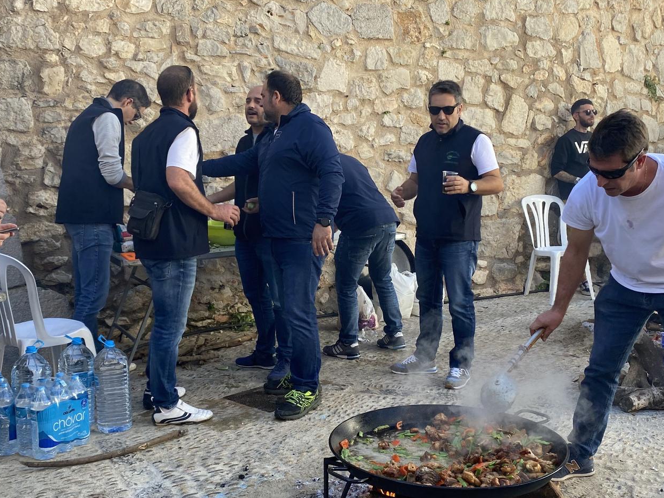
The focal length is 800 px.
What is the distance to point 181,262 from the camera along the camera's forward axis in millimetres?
4552

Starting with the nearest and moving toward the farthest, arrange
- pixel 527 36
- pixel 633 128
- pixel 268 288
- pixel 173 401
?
pixel 633 128 → pixel 173 401 → pixel 268 288 → pixel 527 36

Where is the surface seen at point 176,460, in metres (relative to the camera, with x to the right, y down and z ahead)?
(-0.81, 1.10, 4.12)

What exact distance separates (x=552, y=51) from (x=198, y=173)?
510 cm

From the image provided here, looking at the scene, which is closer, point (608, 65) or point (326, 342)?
point (326, 342)

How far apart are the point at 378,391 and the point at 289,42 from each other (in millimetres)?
3168

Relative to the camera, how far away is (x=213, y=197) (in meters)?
5.48

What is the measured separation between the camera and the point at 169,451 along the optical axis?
4252mm

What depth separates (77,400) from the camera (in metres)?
4.29

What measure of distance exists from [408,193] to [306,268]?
1.29 metres

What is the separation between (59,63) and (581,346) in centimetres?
443

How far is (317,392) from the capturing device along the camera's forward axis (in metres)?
4.89

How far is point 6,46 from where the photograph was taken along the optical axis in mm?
5564

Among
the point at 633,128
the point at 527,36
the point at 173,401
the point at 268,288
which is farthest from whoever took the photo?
the point at 527,36

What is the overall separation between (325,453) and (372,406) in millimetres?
788

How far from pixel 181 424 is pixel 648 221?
2.82 m

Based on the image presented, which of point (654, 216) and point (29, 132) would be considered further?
point (29, 132)

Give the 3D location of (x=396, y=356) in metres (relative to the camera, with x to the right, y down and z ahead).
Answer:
(0.50, 0.83, 6.07)

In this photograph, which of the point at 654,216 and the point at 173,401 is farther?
the point at 173,401

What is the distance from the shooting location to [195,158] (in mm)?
4519

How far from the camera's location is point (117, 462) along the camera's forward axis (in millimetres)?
4095

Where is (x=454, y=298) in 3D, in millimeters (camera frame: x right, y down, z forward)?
(807, 329, 5236)

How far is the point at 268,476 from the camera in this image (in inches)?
152
